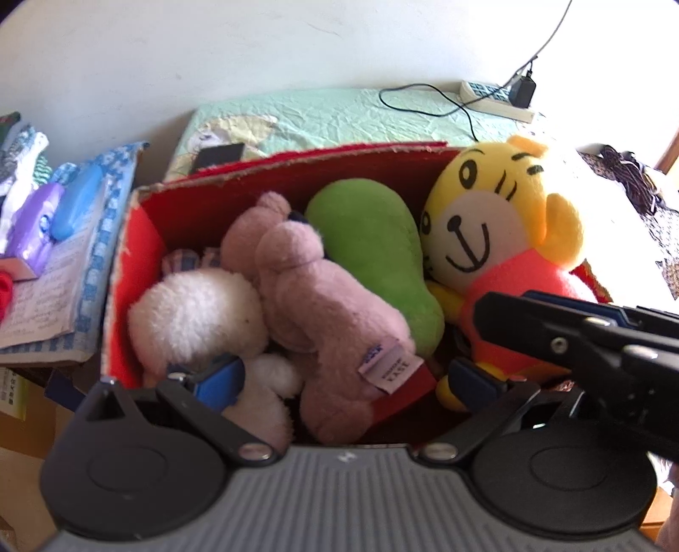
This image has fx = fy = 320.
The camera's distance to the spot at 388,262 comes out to 18.2 cm.
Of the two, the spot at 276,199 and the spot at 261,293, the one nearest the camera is the spot at 261,293.
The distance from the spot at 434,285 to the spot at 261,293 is 12.3 cm.
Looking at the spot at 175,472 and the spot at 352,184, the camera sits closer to the spot at 175,472.
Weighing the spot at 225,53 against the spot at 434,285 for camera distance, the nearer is the spot at 434,285.
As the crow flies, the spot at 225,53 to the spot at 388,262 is 53.6 cm.
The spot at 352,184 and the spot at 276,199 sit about 5.1 cm from each other.
